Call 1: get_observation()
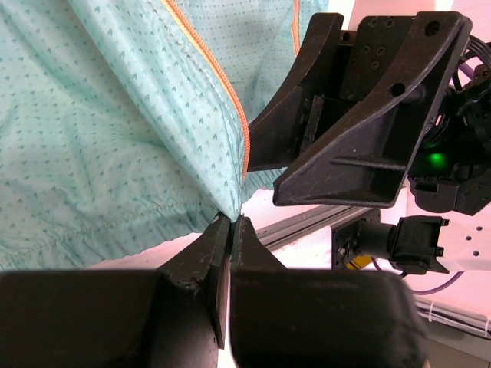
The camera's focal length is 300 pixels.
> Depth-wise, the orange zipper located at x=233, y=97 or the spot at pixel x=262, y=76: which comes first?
The orange zipper located at x=233, y=97
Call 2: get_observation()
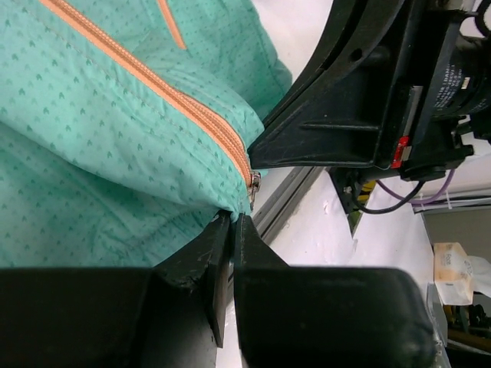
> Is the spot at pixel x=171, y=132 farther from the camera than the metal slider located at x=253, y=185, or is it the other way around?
The metal slider located at x=253, y=185
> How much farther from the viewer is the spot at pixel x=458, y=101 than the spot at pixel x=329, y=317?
168 mm
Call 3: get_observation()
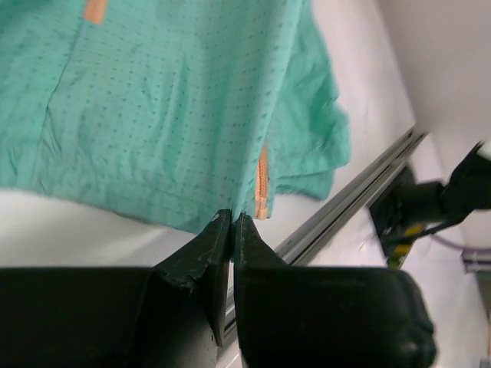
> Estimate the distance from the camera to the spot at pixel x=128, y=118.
189 mm
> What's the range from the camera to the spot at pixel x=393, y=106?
540 mm
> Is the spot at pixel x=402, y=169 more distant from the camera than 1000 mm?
No
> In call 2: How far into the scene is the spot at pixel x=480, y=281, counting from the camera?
792 mm
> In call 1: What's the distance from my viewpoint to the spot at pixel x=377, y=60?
178 mm
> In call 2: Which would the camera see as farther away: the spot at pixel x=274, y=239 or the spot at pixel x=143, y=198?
The spot at pixel x=274, y=239
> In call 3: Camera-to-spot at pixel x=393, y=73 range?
578 mm
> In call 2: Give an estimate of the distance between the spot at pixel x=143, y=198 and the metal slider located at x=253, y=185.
59 mm
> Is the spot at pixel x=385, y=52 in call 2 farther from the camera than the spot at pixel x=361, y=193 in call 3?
No
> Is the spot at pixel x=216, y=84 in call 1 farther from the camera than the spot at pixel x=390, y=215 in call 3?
No
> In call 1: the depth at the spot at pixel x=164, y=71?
134 mm
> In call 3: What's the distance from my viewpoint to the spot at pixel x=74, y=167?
165 mm
